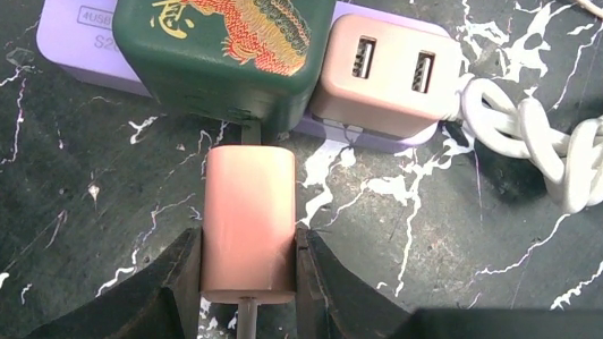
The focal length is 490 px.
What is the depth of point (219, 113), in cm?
16.6
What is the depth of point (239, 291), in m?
0.131
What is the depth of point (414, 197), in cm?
21.8
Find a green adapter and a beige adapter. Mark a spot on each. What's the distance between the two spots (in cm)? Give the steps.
Green adapter: at (222, 47), depth: about 12.6 cm
Beige adapter: at (392, 64), depth: about 14.3 cm
Difference in the image plane: about 4.8 cm
Depth difference = 14.3 - 12.6 = 1.7 cm
Distance = sqrt(difference in the image plane^2 + depth difference^2) = sqrt(4.8^2 + 1.7^2) = 5.1 cm
